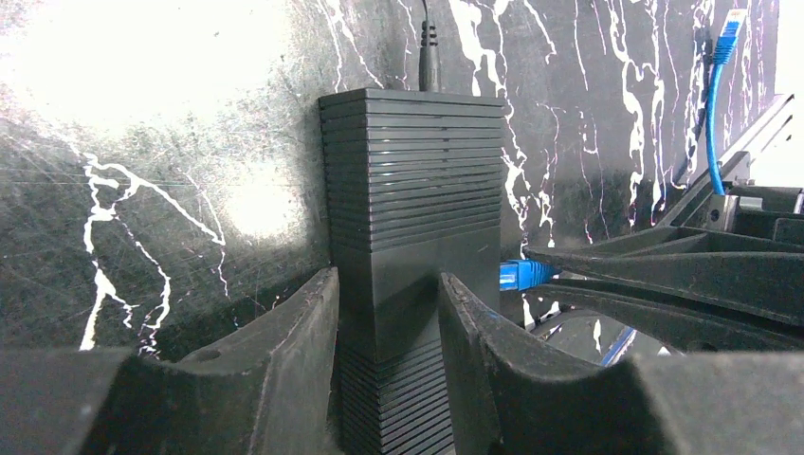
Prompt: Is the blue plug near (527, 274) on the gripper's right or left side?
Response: right

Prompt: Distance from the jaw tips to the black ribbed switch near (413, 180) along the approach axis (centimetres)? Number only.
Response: 2

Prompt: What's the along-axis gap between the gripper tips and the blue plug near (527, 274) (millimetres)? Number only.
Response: 24

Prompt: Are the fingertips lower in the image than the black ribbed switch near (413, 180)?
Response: yes

